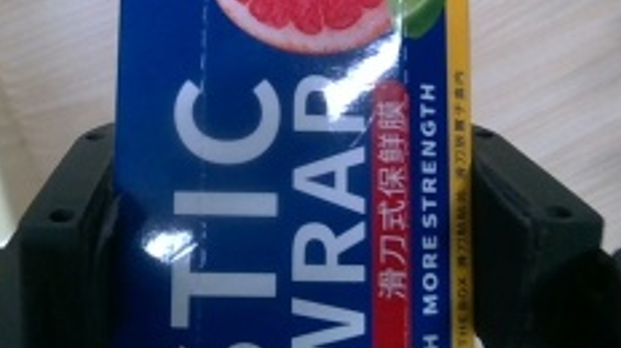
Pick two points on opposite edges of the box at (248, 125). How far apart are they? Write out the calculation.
Actual size: about 5.1 cm
Edges: (116, 125), (469, 125)
Apparent size = 469 - 116 = 353 px
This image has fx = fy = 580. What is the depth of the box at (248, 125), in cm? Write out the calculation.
Distance = focal length * actual size / apparent size = 580 * 5.1 / 353 = 8.4 cm
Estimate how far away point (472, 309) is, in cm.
8.3
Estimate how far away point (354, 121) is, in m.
0.084
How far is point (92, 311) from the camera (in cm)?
7.4
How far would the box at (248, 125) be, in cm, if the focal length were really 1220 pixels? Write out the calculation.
Distance = focal length * actual size / apparent size = 1220 * 5.1 / 353 = 17.6 cm
